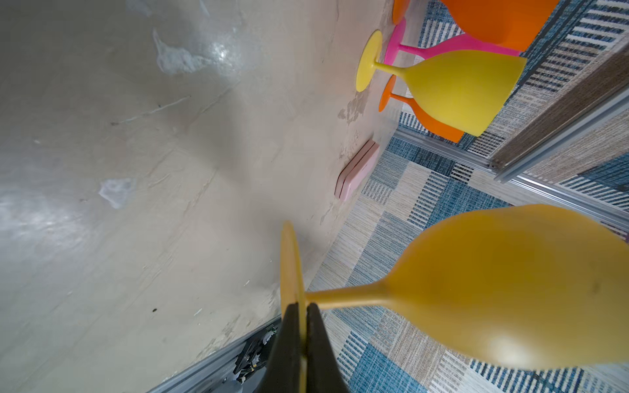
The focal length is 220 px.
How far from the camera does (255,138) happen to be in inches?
7.37

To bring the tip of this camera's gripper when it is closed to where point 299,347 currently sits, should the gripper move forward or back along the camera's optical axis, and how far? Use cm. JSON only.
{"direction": "back", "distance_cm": 2.5}

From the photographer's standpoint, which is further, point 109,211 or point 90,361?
point 90,361

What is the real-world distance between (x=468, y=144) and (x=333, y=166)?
2.113 ft

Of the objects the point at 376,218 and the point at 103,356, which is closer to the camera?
the point at 103,356

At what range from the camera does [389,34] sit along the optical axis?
13.51 inches

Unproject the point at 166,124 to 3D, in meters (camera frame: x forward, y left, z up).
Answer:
(0.122, 0.076, 0.035)

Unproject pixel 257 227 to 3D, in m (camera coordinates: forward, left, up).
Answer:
(0.259, 0.055, -0.040)

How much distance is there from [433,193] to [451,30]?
48.8 cm

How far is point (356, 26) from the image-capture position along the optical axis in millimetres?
248

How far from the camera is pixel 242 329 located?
0.373 metres

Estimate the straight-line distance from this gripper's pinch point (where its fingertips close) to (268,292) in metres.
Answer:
0.334

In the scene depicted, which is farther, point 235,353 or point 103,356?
point 235,353

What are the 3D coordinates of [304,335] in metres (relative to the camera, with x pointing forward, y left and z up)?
(0.077, 0.000, -0.047)

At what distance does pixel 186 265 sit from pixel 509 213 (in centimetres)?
22.4

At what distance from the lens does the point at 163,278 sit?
6.70 inches

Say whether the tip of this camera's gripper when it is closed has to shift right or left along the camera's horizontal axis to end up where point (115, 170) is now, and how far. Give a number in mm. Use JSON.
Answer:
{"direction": "left", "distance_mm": 95}

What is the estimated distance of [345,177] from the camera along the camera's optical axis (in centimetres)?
45.4

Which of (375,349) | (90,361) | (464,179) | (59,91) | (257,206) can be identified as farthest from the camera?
(464,179)

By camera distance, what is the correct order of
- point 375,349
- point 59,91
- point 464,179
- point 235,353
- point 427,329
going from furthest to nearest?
point 464,179
point 375,349
point 235,353
point 427,329
point 59,91

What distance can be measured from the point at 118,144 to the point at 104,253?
62mm

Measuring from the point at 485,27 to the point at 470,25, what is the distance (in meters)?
0.017

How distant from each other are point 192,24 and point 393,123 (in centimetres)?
73.5

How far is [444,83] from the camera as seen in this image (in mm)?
256

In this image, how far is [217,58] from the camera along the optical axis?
5.10 inches

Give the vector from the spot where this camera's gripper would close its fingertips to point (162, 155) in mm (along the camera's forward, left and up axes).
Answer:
(32, 82, 70)

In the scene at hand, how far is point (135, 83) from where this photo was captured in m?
0.102
